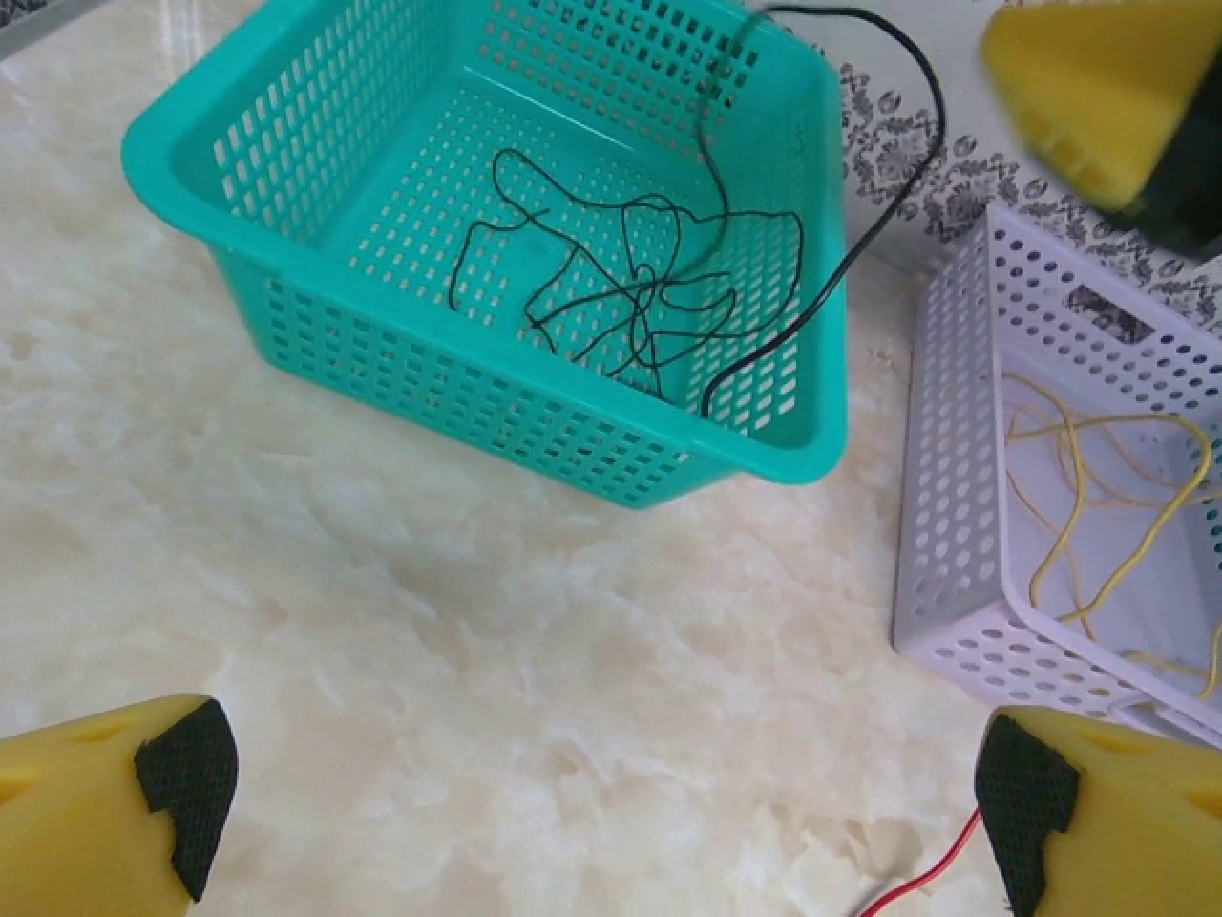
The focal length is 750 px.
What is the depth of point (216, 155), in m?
0.260
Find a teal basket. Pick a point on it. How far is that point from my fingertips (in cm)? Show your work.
Where the fingertips would meet: at (604, 739), depth ≈ 9.4 cm
Teal basket: at (333, 144), depth ≈ 35.3 cm
Ahead = object depth - fingertip depth = 35.3 - 9.4 = 25.9 cm
Right of the fingertips ≈ -12.6 cm
Down from the fingertips ≈ -18.6 cm
Total distance = √(ahead² + right² + down²) = √(25.9² + (-12.6)² + (-18.6)²) = 34.3 cm
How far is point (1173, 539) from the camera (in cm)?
51.9
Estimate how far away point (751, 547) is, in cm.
37.6
